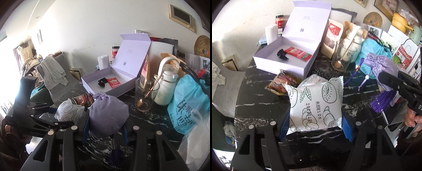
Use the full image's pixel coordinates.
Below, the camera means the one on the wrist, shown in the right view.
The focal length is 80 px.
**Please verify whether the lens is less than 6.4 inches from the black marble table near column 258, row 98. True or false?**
false

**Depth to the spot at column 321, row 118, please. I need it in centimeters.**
around 9.4 centimeters

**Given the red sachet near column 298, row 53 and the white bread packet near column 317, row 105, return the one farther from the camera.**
the red sachet

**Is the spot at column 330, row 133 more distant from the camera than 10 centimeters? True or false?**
true

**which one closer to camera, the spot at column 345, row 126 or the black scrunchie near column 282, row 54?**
the spot at column 345, row 126

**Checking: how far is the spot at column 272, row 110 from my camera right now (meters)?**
around 0.221 meters

